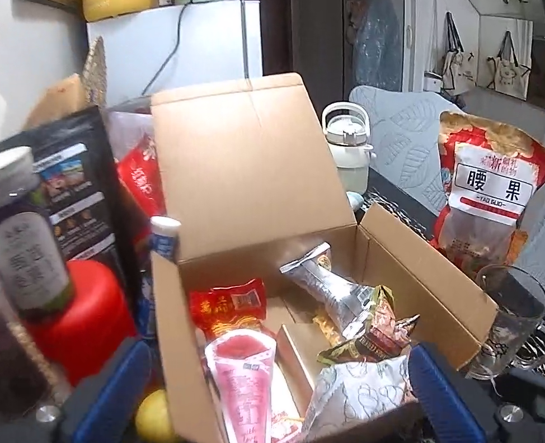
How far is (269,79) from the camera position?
1.612 ft

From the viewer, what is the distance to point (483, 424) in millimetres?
64

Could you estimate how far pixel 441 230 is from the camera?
0.432m

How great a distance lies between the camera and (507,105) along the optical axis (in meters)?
1.818

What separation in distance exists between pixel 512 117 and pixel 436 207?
177.3cm

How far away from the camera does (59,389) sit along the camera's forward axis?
18.9 cm

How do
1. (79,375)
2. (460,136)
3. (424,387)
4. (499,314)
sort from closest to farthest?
(424,387) < (79,375) < (499,314) < (460,136)

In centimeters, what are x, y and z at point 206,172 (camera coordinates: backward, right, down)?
(-41.8, -8.1, -6.1)

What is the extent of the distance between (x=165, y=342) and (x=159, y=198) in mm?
228

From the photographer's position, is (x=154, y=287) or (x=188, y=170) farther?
(x=188, y=170)

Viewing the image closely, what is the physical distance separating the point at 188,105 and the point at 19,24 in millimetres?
482

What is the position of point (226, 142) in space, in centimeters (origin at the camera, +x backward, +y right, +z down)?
(-43.8, -5.9, -10.3)

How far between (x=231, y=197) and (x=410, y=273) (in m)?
0.226

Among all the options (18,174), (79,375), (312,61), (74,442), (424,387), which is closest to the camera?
(74,442)

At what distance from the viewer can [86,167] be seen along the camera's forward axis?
30.8cm

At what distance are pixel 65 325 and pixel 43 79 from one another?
0.723m

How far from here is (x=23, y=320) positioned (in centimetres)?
19.3

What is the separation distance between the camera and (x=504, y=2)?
167.6cm

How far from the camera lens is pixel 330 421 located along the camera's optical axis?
21.5cm

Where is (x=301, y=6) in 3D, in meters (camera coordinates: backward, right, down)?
(-3.198, 0.301, -2.333)

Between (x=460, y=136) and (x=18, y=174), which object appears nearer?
(x=18, y=174)

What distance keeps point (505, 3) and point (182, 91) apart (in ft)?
8.517
